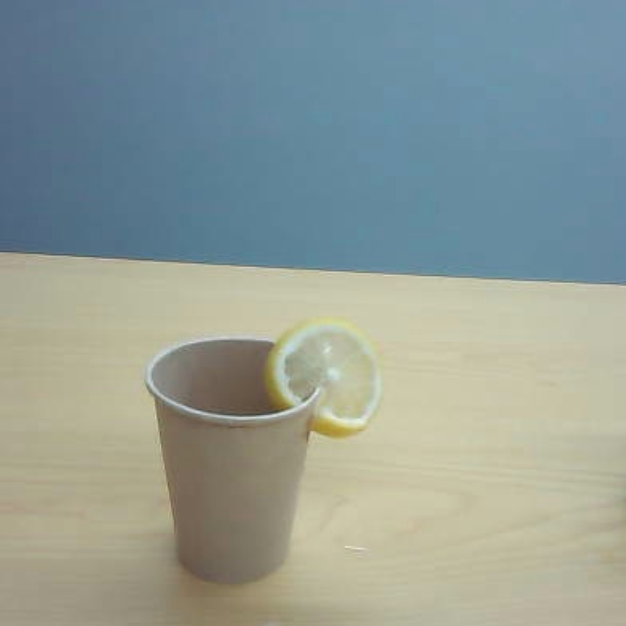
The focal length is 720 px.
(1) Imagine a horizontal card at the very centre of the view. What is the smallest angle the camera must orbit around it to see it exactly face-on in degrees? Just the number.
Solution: 68
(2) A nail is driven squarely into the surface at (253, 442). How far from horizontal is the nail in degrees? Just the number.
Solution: 9
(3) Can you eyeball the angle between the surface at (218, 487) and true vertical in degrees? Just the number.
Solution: 8
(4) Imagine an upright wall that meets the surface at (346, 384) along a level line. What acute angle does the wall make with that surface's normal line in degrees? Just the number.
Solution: 53
